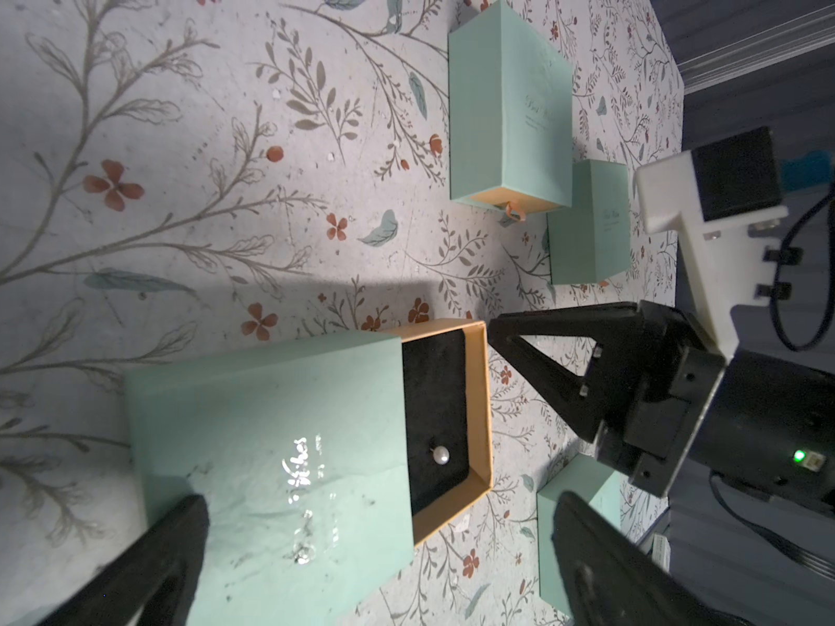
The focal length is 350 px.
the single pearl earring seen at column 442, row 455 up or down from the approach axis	Down
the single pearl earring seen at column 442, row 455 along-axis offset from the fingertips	2.4 in
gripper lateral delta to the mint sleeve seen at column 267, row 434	Left: 1.2 in
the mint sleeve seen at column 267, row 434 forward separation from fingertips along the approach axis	0.5 in
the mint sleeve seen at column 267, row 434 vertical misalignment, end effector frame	Up: 0.5 in
